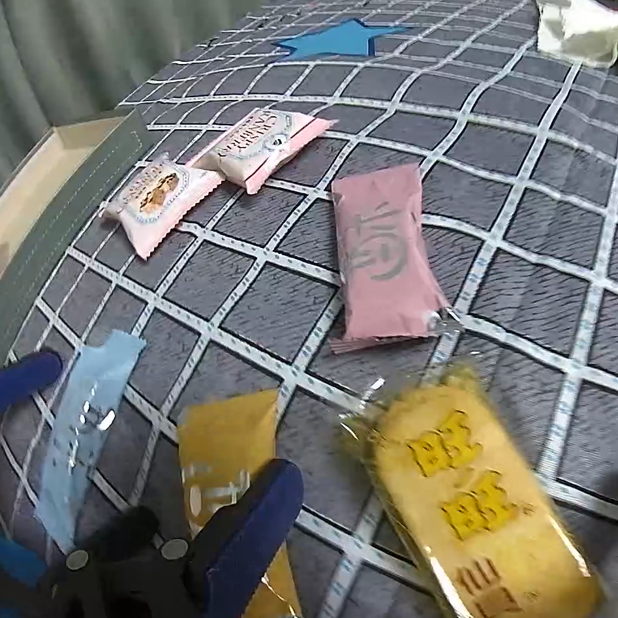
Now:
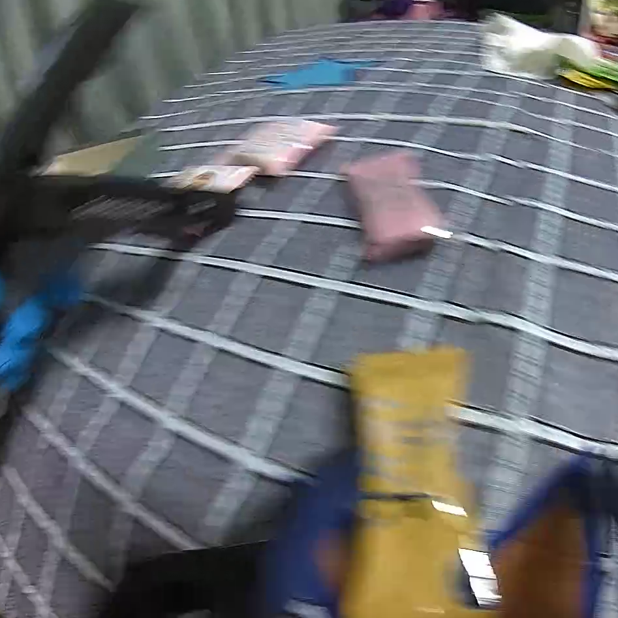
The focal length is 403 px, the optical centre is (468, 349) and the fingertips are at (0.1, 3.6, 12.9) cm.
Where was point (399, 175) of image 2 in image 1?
[398, 206]
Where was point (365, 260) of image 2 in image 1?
[329, 344]
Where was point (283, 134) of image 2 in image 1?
[265, 130]
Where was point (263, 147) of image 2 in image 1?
[237, 149]
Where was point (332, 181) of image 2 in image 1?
[316, 200]
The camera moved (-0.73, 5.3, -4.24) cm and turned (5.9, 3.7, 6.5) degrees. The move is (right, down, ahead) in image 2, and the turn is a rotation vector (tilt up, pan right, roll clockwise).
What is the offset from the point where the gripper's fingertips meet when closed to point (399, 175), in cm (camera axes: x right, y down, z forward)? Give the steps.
Match in image 1: (398, 206)
Lens distortion: too large to triangulate
Depth ≈ 18.5 cm
Right of the camera ≈ -3.4 cm
Down from the camera ≈ -8.6 cm
From the fingertips = (right, down, depth) − fingertips = (-3.4, -8.6, 18.5) − (0.1, 3.6, 12.9) = (-3.5, -12.2, 5.6) cm
Would the fingertips close on that exact spot? no
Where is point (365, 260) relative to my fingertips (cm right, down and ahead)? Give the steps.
Match in image 1: (329, 344)
Lens distortion: small
Corrected for the turn = (329, 344) rotated by (-5.9, -3.7, -6.5) degrees = (301, 404)
Parallax in y = 404 − 260 = 144 px
Pixels from centre = 404 − 349 = 55 px
Depth = (focal length × move down − pixels from centre × move ahead) / parallax = (403 × 5.3 − 55 × (-4.24)) / 144 = (2135.9 − (-233.2)) / 144 = 2369.1 / 144 = 16.5 cm
Right of the camera ≈ -4.4 cm
Down from the camera ≈ -3.8 cm
From the fingertips = (right, down, depth) − fingertips = (-4.4, -3.8, 16.5) − (0.1, 3.6, 12.9) = (-4.5, -7.4, 3.6) cm
Would the fingertips close on that exact spot? no
